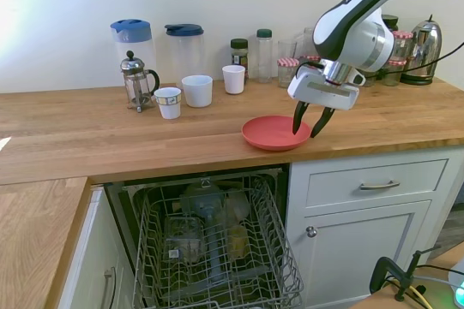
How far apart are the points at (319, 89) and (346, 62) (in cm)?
13.9
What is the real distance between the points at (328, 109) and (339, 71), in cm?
12.5
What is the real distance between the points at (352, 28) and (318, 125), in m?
0.325
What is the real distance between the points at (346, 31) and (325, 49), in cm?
5.1
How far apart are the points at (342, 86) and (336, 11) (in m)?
0.232
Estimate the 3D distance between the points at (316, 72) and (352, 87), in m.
0.112
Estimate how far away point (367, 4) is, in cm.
60.8
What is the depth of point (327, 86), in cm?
86.4
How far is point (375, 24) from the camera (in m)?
0.705
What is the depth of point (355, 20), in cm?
64.1
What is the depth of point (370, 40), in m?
0.693
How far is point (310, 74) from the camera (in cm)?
82.2
